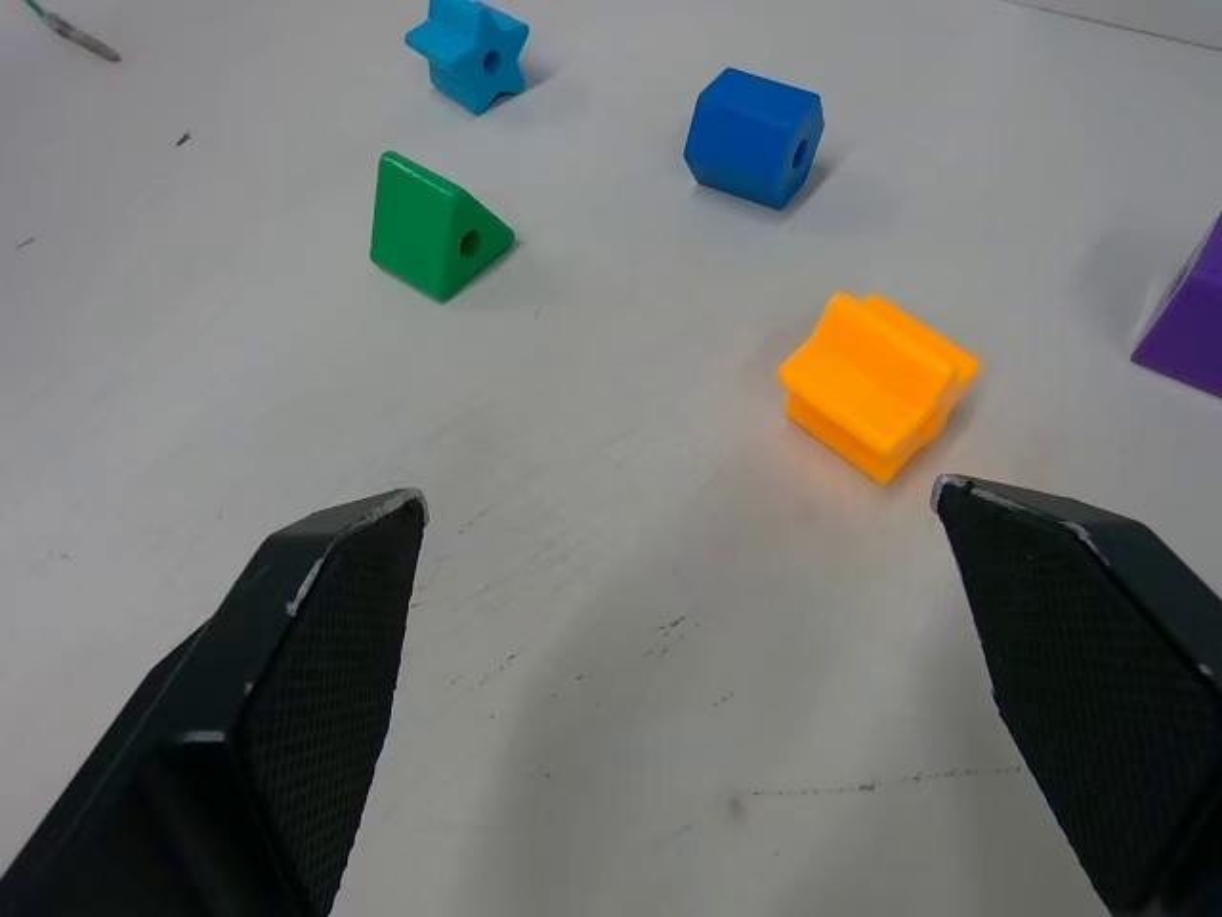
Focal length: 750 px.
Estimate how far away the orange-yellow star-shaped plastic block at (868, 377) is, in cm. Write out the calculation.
True span ≈ 3.3 cm
Edge pixels: (812, 337), (940, 430)
Apparent span = √((940 - 812)² + (430 - 337)²) = 158 px
Distance = focal length · true span / apparent span = 750 · 3.3 / 158 = 15.7 cm
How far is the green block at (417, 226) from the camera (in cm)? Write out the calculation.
True span ≈ 3.3 cm
Edge pixels: (374, 203), (488, 264)
Apparent span = √((488 - 374)² + (264 - 203)²) = 129 px
Distance = focal length · true span / apparent span = 750 · 3.3 / 129 = 19.2 cm
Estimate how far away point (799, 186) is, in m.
0.219
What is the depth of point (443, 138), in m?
0.249
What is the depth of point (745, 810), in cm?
12.4
